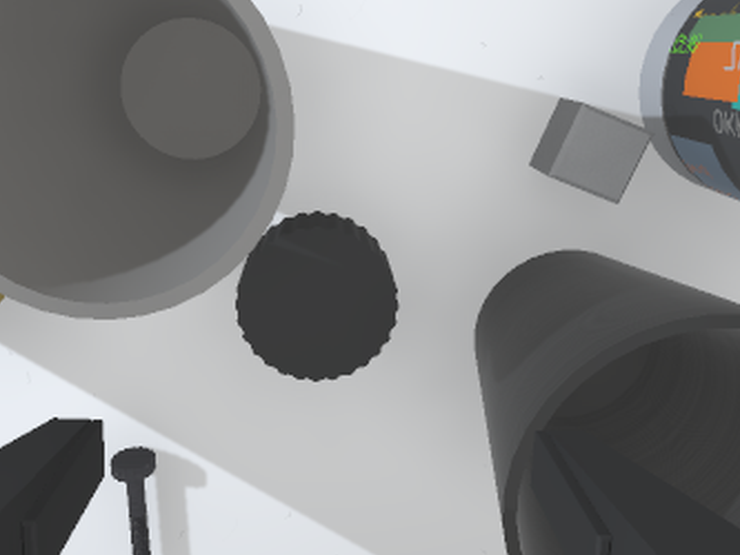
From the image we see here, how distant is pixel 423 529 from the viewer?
0.878 feet

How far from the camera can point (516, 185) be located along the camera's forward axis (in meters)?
0.232

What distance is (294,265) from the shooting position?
21.4cm

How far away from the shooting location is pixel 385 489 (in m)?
0.262

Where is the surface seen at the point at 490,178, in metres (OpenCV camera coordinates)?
(0.037, -0.031, 0.231)

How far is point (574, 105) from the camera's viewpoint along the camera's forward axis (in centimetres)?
21.0

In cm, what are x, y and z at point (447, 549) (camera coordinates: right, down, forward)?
(2.7, 9.5, 27.1)

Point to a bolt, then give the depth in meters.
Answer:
(134, 471), 0.238 meters

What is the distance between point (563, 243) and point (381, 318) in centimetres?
6.5

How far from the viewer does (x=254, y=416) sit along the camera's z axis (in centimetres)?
25.0

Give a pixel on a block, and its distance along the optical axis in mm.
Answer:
[590, 149], 207 mm

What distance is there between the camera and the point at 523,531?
18.0cm

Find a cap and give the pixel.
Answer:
[316, 296]

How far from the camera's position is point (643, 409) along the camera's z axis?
0.792 ft

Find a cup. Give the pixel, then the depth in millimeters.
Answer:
[87,114], 187 millimeters
